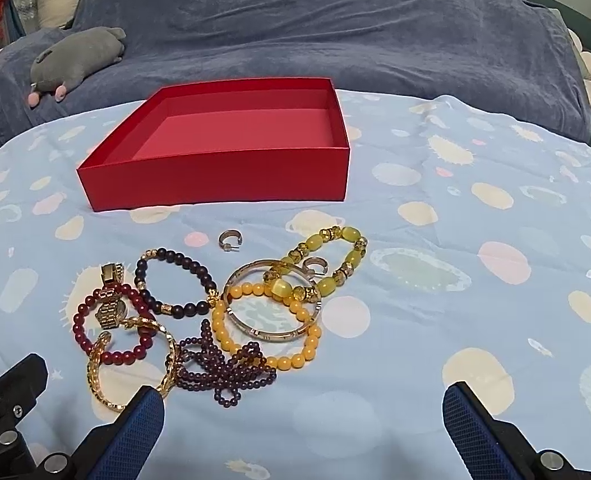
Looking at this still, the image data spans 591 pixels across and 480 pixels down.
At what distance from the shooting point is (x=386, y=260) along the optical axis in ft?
0.786

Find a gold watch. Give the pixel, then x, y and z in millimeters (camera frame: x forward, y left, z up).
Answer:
(110, 302), at (209, 126, -38)

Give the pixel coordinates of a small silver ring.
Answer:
(228, 240)

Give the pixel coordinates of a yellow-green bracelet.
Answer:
[319, 264]

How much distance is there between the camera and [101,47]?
1.046 m

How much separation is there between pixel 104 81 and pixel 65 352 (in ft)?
3.608

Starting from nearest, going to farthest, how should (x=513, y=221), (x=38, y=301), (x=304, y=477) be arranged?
1. (x=304, y=477)
2. (x=38, y=301)
3. (x=513, y=221)

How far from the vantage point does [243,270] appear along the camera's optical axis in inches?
9.02

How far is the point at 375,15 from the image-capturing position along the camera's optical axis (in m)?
1.099

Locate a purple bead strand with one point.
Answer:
[223,370]

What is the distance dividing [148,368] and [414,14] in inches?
56.07

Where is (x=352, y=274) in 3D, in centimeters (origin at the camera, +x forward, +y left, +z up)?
(22.9, -3.8, -2.3)

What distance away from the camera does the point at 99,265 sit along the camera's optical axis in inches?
9.52

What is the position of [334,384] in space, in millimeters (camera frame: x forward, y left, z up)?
(170, -20, -75)

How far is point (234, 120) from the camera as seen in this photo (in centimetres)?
44.2

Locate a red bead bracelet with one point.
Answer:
[111,331]

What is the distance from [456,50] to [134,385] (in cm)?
139.3

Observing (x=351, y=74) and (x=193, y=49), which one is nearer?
(x=351, y=74)

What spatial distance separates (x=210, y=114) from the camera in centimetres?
46.3

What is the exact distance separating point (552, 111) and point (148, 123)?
1.188 meters

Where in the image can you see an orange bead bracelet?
(269, 324)

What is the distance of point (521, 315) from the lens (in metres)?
0.200
